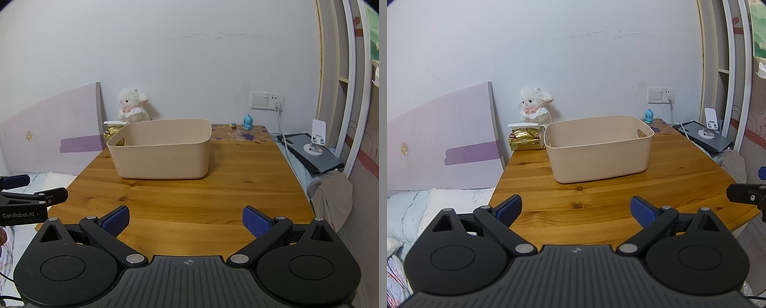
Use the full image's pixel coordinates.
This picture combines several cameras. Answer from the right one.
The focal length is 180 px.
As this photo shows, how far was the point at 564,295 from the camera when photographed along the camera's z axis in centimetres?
3.8

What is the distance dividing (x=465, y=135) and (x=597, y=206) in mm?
730

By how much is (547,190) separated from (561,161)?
94mm

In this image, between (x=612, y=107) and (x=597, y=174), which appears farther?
(x=612, y=107)

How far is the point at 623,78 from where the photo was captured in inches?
30.69

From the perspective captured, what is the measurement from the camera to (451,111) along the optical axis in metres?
0.709

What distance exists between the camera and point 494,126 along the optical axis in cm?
75.9

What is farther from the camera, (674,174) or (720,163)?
(720,163)

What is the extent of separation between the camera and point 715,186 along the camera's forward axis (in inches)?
14.70

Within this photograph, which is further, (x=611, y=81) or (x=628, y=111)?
(x=628, y=111)

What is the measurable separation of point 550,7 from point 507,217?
0.854m

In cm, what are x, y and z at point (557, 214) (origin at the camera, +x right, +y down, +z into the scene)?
(-4.4, 13.5, 37.4)

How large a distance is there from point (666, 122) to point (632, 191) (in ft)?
2.173

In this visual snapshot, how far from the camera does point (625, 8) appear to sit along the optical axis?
602 millimetres

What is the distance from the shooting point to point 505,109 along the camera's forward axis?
806 mm

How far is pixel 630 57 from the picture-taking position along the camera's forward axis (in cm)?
72.9

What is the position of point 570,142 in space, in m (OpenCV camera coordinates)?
(-0.022, -0.036, 0.598)
